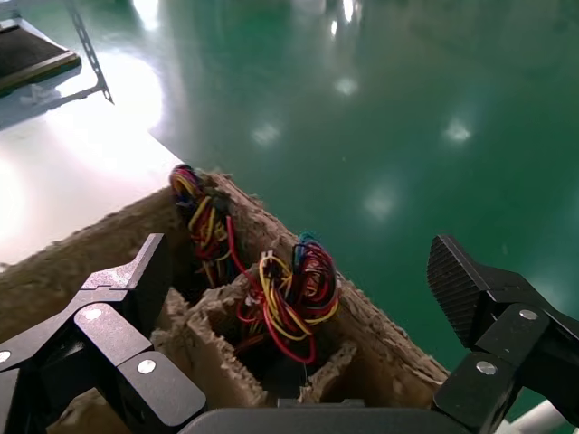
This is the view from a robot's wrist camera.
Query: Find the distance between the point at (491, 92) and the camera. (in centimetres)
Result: 219.8
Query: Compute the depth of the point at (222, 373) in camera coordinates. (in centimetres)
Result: 24.7
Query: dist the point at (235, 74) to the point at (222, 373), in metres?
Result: 2.364
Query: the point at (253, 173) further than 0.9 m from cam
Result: Yes
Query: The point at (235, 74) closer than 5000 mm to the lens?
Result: Yes
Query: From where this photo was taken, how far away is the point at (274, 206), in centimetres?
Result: 166.3
